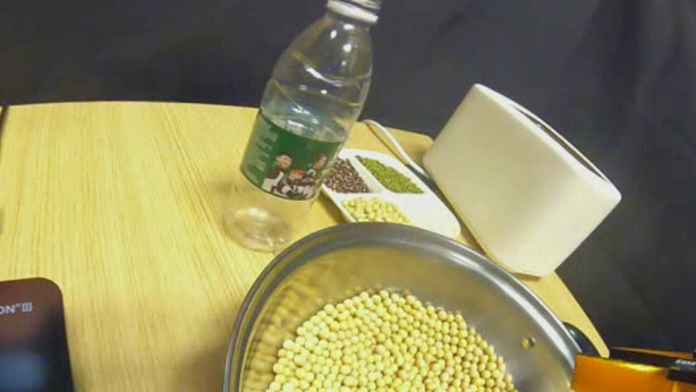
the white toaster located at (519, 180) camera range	45.0 centimeters
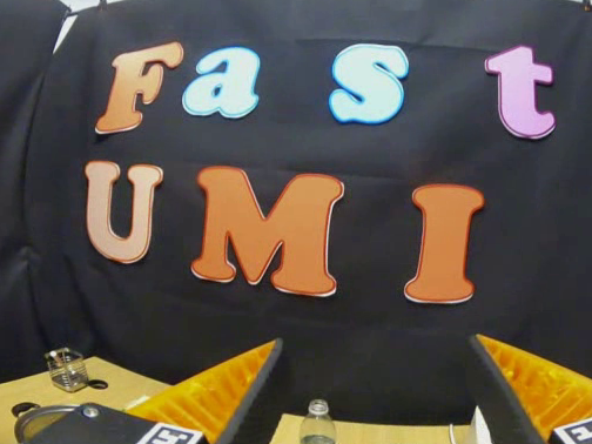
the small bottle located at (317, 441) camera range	48.5 centimeters
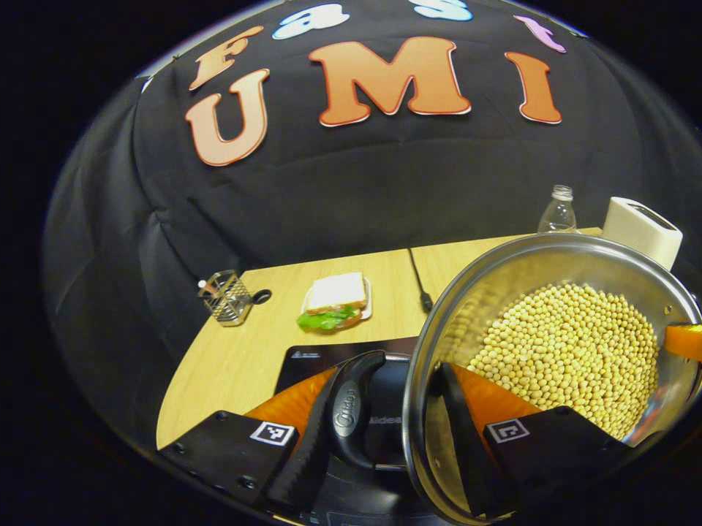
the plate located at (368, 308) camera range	41.0 centimeters
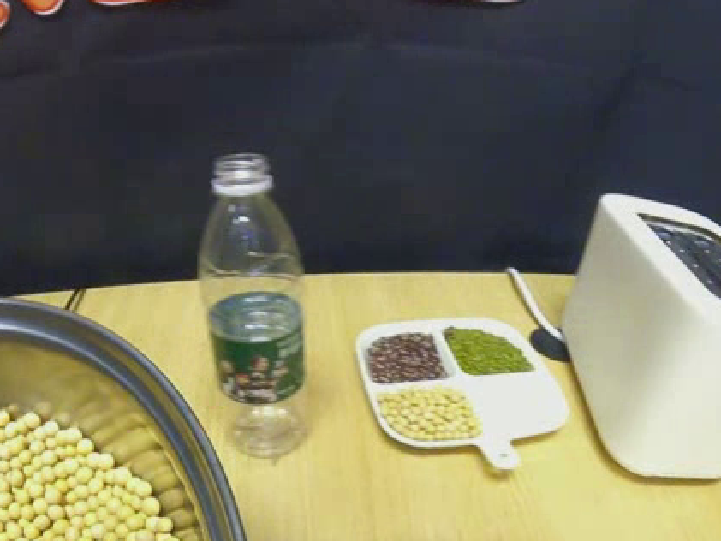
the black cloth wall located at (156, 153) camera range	61.9 centimeters
